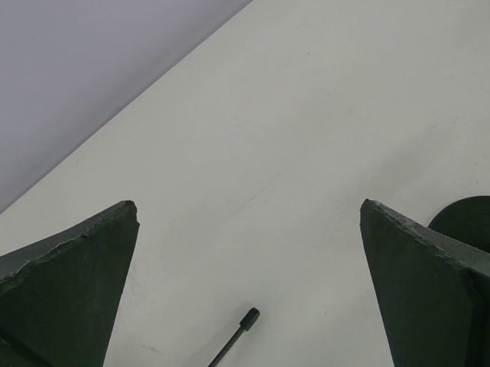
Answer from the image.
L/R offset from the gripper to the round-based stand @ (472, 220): Right 191 millimeters.
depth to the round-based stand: 325 millimeters.
